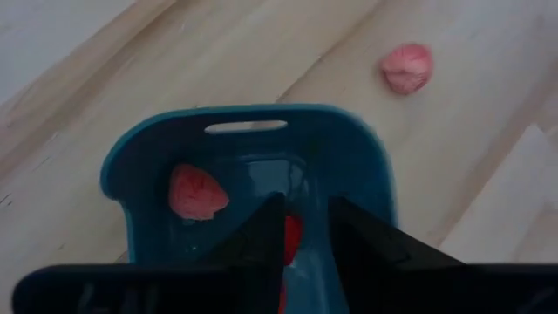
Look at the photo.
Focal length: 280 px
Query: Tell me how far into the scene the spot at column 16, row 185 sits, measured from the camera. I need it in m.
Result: 0.135m
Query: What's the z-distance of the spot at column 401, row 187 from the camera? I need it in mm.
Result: 178mm
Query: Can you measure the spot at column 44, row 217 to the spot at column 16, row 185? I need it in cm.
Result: 2.0cm
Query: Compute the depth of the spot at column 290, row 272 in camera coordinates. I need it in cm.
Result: 15.6cm
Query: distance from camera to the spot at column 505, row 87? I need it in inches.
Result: 7.9in
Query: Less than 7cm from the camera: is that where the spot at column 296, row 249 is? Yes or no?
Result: no
